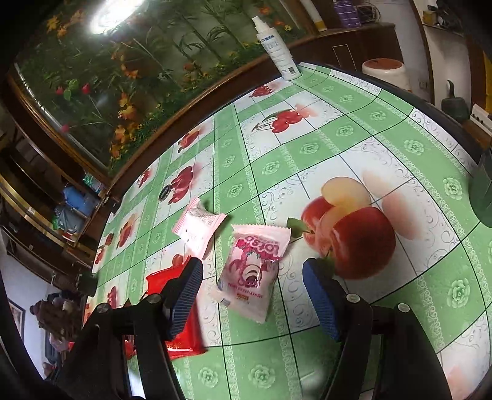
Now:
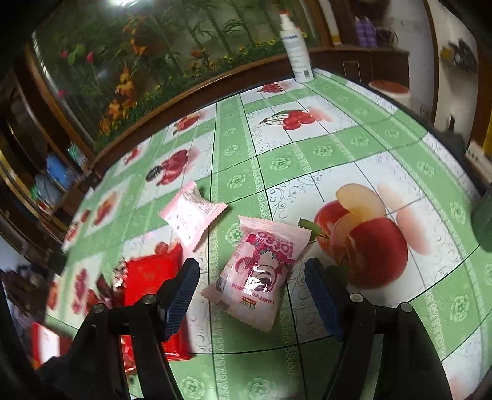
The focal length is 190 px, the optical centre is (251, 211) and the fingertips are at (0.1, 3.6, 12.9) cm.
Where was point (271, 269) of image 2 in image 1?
[256, 267]
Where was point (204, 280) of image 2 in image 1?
[212, 282]
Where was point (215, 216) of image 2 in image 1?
[216, 226]
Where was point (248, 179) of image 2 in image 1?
[244, 187]
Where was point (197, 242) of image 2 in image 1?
[205, 251]
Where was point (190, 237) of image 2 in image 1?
[198, 247]
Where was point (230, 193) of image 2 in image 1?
[230, 202]
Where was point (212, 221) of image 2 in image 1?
[214, 231]
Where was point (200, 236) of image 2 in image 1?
[206, 245]
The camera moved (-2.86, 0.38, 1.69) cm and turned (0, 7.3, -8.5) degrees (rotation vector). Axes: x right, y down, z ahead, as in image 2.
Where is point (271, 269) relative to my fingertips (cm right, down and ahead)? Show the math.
In image 1: (256, 267)
Lens distortion: small
With the camera's turn undone = (256, 267) rotated by (0, -7.3, 8.5) degrees = (223, 266)
Disparity in x = 223 - 271 = -48 px
Pixels from centre = 223 - 251 = -28 px
Depth = (focal length * move right - pixels from centre * move ahead) / disparity = (190 * (-2.86) - (-28) * 1.69) / (-48) = (-543.4 - (-47.32)) / (-48) = -496.08 / (-48) = 10.3 cm
Right of the camera = (x - centre x) * depth / focal length = (271 - 251) * 10.3 / 190 = 1.1 cm
Down from the camera = (y - centre y) * depth / focal length = (269 - 211) * 10.3 / 190 = 3.1 cm
Offset = (right, down, depth) - fingertips = (1.1, 3.1, 10.3) - (0.1, 3.6, 12.9) = (1.0, -0.5, -2.6) cm
Between the fingers? maybe
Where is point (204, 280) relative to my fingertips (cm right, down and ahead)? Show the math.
In image 1: (212, 282)
Lens distortion: small
With the camera's turn undone = (212, 282) rotated by (0, -7.3, 8.5) degrees = (175, 276)
Disparity in x = 175 - 204 = -29 px
Pixels from centre = 175 - 251 = -76 px
Depth = (focal length * move right - pixels from centre * move ahead) / disparity = (190 * (-2.86) - (-76) * 1.69) / (-29) = (-543.4 - (-128.44)) / (-29) = -414.96 / (-29) = 14.3 cm
Right of the camera ≈ -3.8 cm
Down from the camera ≈ 5.5 cm
Offset = (right, down, depth) - fingertips = (-3.8, 5.5, 14.3) - (0.1, 3.6, 12.9) = (-3.9, 1.9, 1.4) cm
Between the fingers? no
